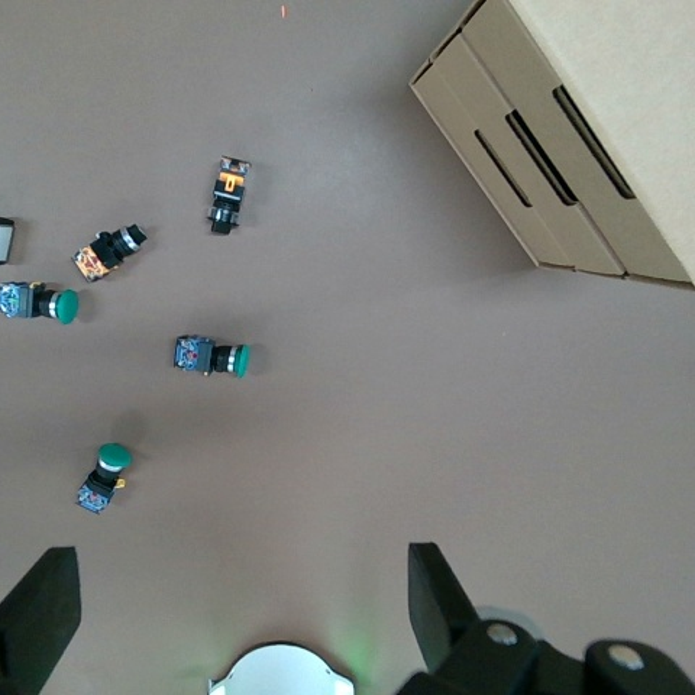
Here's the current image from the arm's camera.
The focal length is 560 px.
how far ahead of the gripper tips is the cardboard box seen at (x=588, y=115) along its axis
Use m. roughly 0.202 m
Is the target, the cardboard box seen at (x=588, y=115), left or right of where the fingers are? right
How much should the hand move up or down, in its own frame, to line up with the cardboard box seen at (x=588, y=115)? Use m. up: 0.184 m
